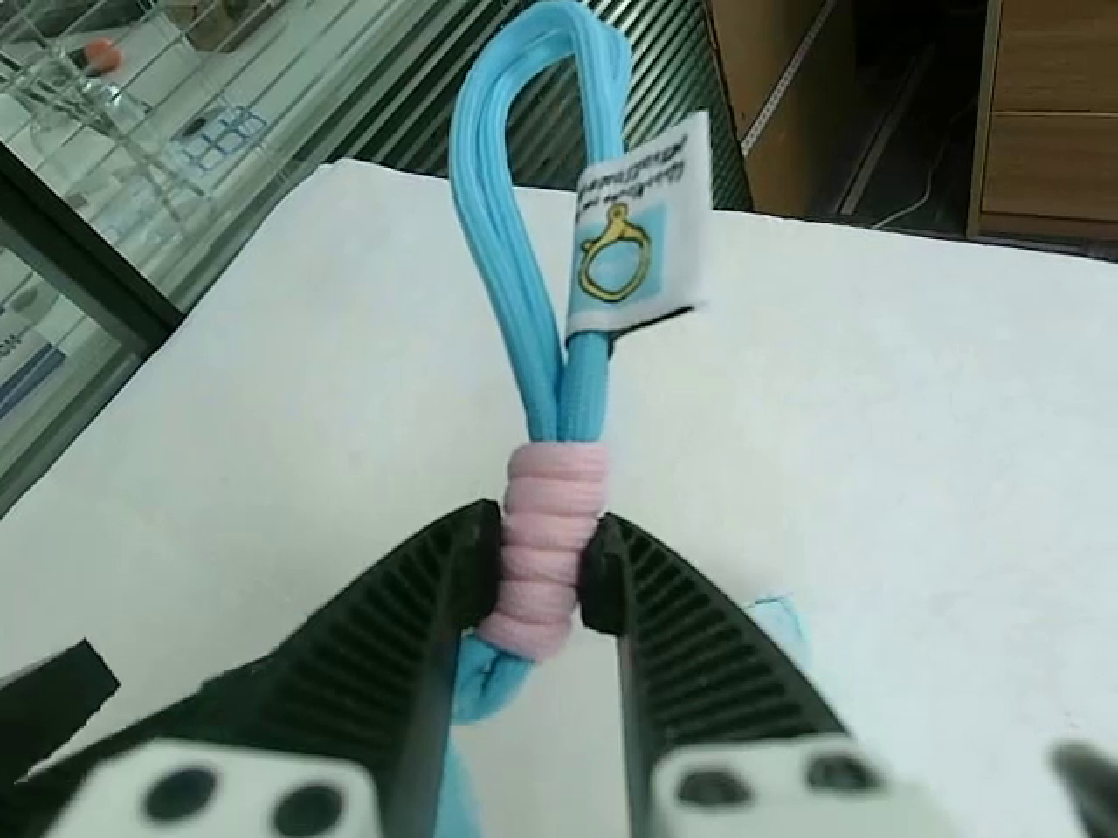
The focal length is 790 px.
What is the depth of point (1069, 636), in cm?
28.4
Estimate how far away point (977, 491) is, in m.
0.323
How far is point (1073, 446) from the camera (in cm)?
32.0
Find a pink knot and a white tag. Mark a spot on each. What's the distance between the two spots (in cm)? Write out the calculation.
Pink knot: pixel (556, 479), depth ≈ 13.0 cm
White tag: pixel (641, 217), depth ≈ 12.5 cm
Offset across the image ≈ 4.4 cm
Depth offset = 13.0 − 12.5 = 0.5 cm
Total distance = √(offset across the image² + depth offset²) = √(4.4² + 0.5²) = 4.4 cm
